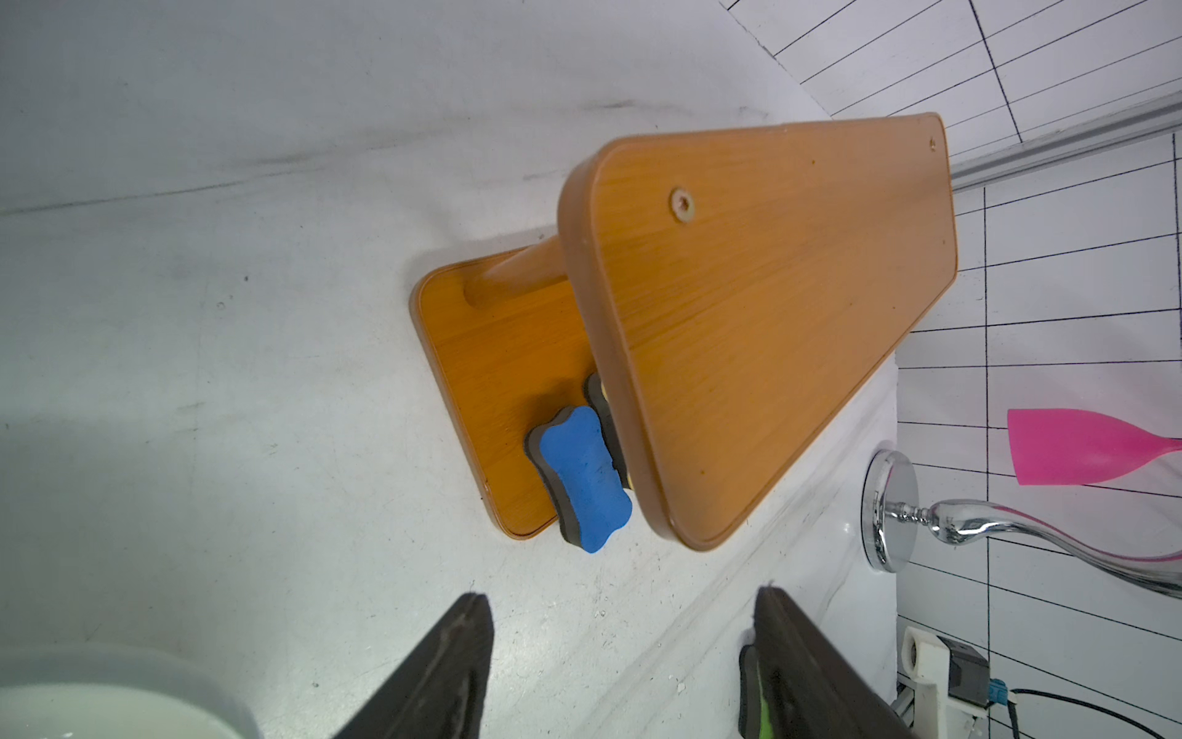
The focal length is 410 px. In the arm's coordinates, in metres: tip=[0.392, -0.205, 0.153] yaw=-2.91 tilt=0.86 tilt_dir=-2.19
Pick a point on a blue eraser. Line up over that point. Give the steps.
Blue eraser: at (568, 455)
Going straight down, the gripper lands at: (424, 497)
Offset right in the picture ≈ 0.059 m
Offset up in the picture ≈ 0.017 m
Picture right, in the arm's axes = (cos(yaw), sin(yaw)) = (cos(-2.91), sin(-2.91)) = (-0.973, -0.230)
Picture up, in the arm's axes = (-sin(yaw), cos(yaw)) = (0.230, -0.973)
Move = offset right · picture right + offset up · picture up = 0.059 · (-0.973, -0.230) + 0.017 · (0.230, -0.973) = (-0.053, -0.030) m
New position = tip + move = (0.392, -0.205) + (-0.053, -0.030) = (0.339, -0.235) m
Length of the move = √((-0.053)² + (-0.030)²) = 0.061 m
Lined up already (within 0.02 m)? 0.061 ≥ 0.02, so no
